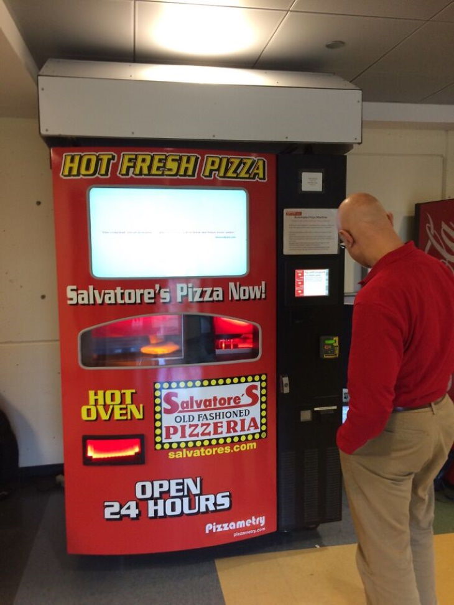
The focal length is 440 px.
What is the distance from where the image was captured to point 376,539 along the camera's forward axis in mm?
1500

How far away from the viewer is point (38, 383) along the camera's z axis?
9.45 ft

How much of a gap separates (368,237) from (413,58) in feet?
4.69

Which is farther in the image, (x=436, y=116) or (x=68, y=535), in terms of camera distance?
(x=436, y=116)

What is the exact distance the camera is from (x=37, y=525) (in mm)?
2441

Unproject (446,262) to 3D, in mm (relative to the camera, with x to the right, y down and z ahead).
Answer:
(1510, -278, 3033)

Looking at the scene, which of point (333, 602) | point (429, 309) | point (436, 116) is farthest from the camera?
point (436, 116)

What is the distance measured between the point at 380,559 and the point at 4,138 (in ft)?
9.65

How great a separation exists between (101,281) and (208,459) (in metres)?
0.93

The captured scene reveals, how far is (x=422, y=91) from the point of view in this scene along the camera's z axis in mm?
2832

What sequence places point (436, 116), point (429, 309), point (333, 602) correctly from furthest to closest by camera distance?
point (436, 116)
point (333, 602)
point (429, 309)

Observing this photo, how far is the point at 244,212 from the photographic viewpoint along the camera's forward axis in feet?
6.53

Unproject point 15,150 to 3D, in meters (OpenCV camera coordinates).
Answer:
(-1.31, -0.94, 2.74)

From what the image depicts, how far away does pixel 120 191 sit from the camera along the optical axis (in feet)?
6.13

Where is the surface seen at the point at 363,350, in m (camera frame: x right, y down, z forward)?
(0.43, 0.15, 1.38)

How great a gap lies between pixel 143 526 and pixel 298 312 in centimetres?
120

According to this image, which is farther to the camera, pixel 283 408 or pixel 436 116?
pixel 436 116

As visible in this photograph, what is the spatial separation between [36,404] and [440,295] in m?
2.53

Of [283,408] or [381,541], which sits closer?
[381,541]

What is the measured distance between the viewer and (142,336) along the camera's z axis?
1.97m

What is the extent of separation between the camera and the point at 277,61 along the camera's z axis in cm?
229

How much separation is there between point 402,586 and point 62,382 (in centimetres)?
150

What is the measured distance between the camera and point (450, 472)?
9.14 ft
